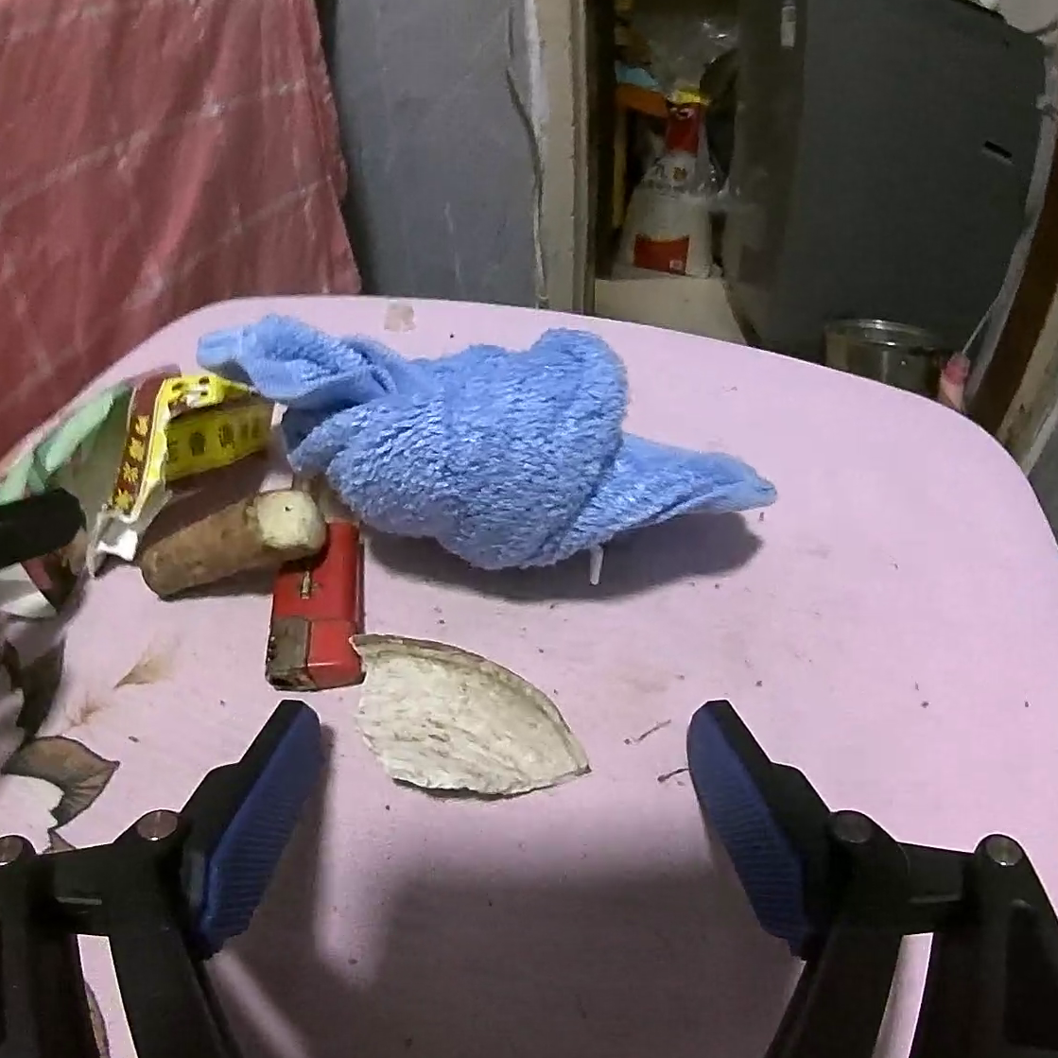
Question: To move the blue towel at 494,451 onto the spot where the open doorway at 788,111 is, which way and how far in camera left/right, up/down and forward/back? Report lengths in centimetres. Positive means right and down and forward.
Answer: [+49.8, -73.2, +56.8]

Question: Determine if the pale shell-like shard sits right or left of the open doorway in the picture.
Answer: left

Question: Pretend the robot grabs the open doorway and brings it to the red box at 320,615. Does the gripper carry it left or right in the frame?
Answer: left

